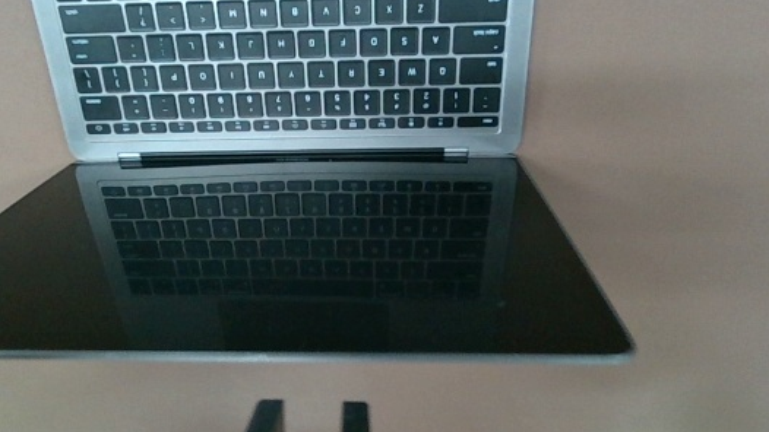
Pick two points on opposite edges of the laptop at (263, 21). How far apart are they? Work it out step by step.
Actual span ≈ 30.4 cm
Opposite edges: (37, 21), (531, 21)
Span in the image = 531 - 37 = 494 px
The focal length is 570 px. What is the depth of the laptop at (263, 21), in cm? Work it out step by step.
Depth = focal length × actual span / span in the image = 570 × 30.4 / 494 = 35.1 cm
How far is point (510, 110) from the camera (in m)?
0.361
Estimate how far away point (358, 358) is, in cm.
20.0
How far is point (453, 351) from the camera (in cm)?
19.9
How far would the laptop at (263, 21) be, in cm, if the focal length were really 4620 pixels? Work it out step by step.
Depth = focal length × actual span / span in the image = 4620 × 30.4 / 494 = 284.3 cm
